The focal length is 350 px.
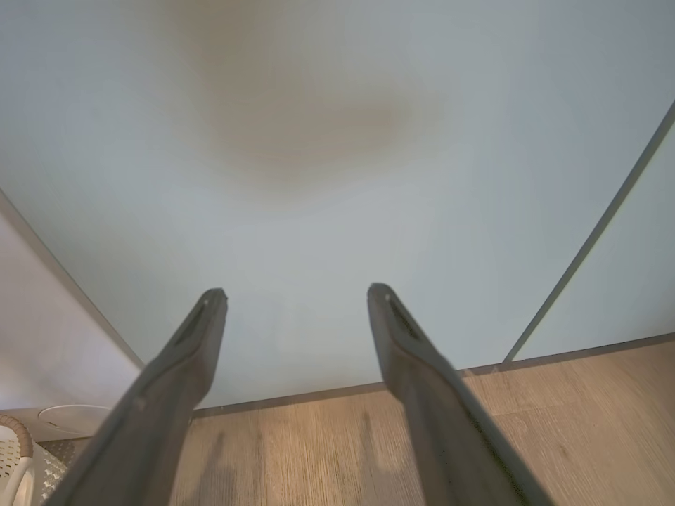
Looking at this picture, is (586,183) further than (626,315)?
No

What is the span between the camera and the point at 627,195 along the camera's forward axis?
289 mm

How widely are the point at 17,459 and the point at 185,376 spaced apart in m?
0.528

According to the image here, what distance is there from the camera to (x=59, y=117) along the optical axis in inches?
5.89

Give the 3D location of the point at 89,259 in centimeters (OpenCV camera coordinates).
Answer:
(-16.6, 0.5, 21.3)

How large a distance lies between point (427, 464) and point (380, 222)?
19.0 centimetres

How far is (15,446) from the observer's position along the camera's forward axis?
351mm

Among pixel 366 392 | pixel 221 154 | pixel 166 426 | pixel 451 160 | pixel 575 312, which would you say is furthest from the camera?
pixel 366 392

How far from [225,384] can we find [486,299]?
0.288 meters

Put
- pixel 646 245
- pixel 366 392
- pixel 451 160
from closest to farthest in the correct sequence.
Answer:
pixel 451 160 → pixel 646 245 → pixel 366 392

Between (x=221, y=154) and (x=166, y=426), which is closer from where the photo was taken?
(x=166, y=426)

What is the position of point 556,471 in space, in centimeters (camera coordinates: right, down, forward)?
(27.6, 27.8, 45.9)

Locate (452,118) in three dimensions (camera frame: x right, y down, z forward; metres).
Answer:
(0.064, -0.076, 0.204)

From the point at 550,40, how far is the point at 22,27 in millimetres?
247

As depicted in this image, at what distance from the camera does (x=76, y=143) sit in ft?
0.526

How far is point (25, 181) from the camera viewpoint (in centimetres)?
16.6

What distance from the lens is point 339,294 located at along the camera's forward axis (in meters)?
0.299

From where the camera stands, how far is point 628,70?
0.209 metres

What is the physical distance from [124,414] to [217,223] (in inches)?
6.68

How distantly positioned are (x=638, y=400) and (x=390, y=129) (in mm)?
590

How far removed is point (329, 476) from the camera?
1.455 feet

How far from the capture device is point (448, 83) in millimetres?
188

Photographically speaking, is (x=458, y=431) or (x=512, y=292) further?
(x=512, y=292)
